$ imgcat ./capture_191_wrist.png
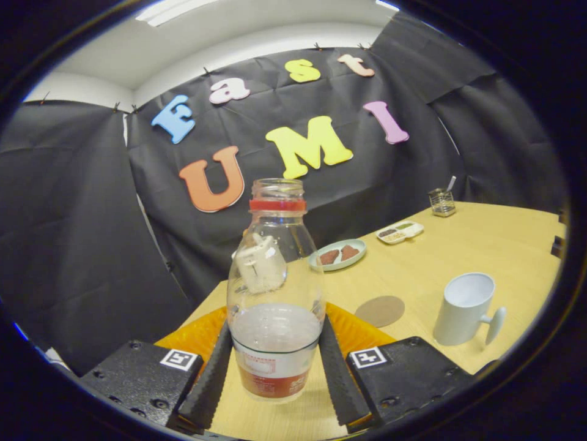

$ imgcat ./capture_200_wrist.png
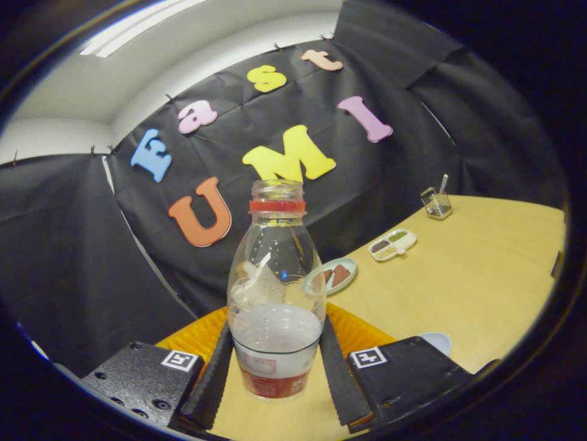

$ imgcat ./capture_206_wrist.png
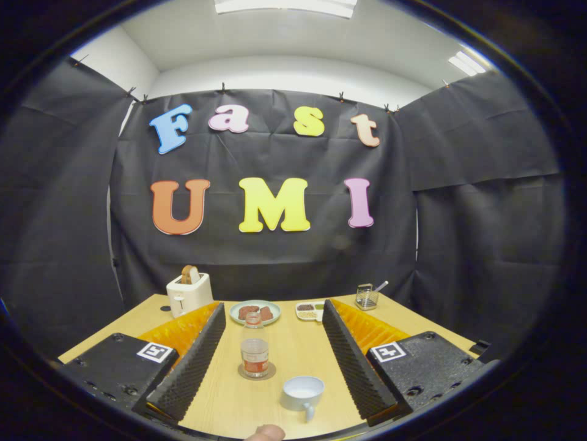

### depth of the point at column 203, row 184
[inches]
Somewhere near 35.9 inches.

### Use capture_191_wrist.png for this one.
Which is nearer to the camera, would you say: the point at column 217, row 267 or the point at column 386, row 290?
The point at column 386, row 290 is nearer.

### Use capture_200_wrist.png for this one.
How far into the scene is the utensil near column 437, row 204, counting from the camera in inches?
I'd estimate 22.6 inches.

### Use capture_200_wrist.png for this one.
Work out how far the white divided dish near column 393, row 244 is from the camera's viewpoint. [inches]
The camera is 24.3 inches from the white divided dish near column 393, row 244.

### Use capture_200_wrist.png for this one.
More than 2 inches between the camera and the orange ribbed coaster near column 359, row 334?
yes

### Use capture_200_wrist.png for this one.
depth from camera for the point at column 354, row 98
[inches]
32.0 inches, roughly.

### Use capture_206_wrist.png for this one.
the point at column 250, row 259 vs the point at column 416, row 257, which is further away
The point at column 416, row 257.

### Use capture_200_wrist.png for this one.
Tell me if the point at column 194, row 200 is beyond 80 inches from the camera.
no

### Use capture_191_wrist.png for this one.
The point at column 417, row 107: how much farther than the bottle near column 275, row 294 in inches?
Approximately 29.4 inches.

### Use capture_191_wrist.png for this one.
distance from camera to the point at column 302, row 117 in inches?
Its depth is about 34.6 inches.

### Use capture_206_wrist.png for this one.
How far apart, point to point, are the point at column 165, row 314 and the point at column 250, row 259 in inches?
It comes to 19.4 inches.

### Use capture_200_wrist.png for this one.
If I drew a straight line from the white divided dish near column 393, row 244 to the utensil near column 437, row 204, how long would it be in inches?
About 9.3 inches apart.

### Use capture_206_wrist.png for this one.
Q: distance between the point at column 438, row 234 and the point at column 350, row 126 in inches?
The distance is about 36.5 inches.

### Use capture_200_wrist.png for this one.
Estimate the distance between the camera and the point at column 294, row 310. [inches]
The point at column 294, row 310 sits about 3.6 inches away.

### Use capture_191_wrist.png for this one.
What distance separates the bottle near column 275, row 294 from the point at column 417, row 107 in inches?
Around 53.6 inches, point to point.

